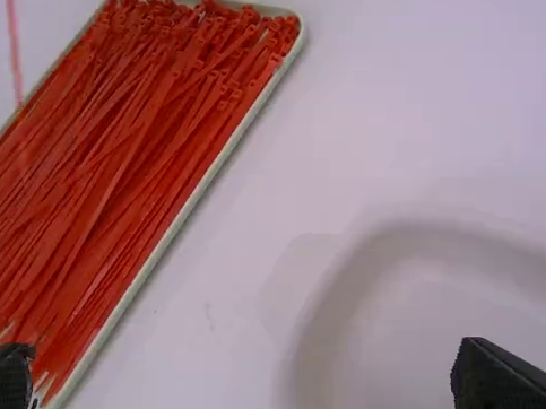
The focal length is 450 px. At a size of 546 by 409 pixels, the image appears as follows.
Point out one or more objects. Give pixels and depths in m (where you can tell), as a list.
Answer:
- white bowl [443, 310]: 0.243 m
- lifted tie [11, 17]

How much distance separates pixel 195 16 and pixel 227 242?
8.91 inches

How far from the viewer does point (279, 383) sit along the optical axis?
0.255m

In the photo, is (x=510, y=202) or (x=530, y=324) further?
(x=510, y=202)

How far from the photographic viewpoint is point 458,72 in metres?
0.309

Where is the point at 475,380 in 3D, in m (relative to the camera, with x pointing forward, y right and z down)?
(0.090, 0.040, 0.035)

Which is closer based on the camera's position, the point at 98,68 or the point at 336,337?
the point at 336,337

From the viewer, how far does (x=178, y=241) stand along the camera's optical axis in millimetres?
320

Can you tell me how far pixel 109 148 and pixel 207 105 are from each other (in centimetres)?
9.0

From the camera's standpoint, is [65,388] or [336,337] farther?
[65,388]

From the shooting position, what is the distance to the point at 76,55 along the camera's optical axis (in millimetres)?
448

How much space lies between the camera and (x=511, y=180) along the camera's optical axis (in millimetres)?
266

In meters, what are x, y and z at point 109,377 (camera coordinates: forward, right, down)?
(0.290, -0.110, 0.116)

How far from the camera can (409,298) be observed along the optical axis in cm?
25.1

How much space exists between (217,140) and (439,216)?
16.3 centimetres

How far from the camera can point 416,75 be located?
31.9 cm

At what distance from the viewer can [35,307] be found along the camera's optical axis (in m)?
0.326

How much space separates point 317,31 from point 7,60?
38.8 centimetres
